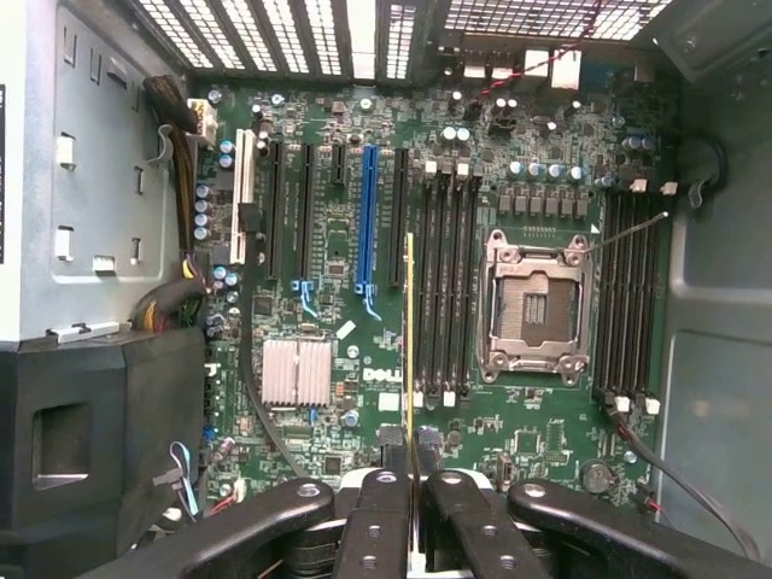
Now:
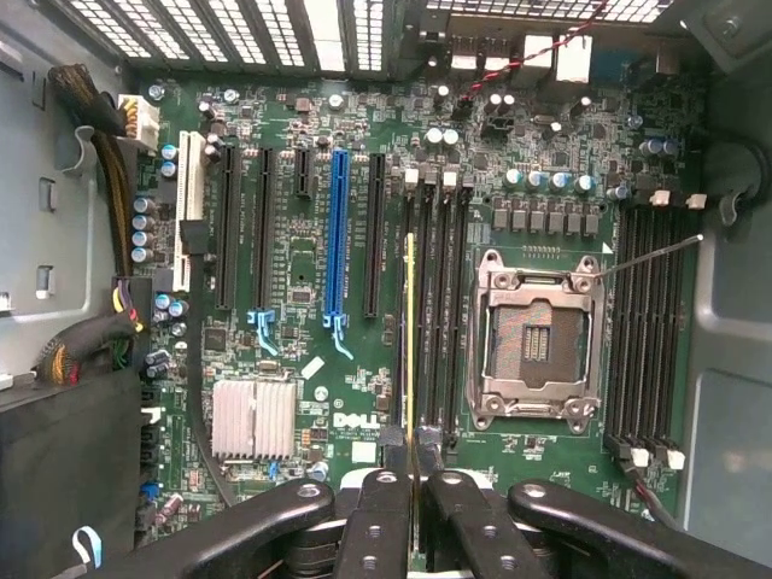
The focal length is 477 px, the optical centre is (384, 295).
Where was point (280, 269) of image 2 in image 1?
[318, 246]
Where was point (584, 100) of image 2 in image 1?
[575, 104]
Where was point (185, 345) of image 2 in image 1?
[237, 310]
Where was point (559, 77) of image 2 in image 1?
[553, 85]
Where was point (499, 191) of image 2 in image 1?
[504, 180]
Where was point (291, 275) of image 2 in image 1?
[328, 251]
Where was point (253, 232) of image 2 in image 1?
[296, 214]
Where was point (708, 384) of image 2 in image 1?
[680, 342]
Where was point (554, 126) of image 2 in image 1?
[550, 125]
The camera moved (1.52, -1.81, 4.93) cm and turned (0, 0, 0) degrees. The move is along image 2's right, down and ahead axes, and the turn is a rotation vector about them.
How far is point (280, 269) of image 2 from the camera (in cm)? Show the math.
Same point in image 1: (318, 246)
Lens distortion: small
With the camera's turn undone = (318, 246) rotated by (0, 0, 0) degrees = (318, 246)
Disparity in x = 318 − 280 = 38 px
Pixels from centre = 318 − 384 = -66 px
Depth = (focal length × move right − pixels from centre × move ahead) ÷ disparity = (477 × 1.52 − (-66) × 4.93) ÷ 38 = (725.04 − (-325.38)) ÷ 38 = 1050.42 ÷ 38 = 27.6 cm
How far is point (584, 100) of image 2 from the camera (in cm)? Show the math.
Same point in image 1: (575, 104)
Lens distortion: small
With the camera's turn undone = (575, 104) rotated by (0, 0, 0) degrees = (575, 104)
Disparity in x = 575 − 584 = -9 px, too small to triangulate
Depth ≈ 25.8 cm
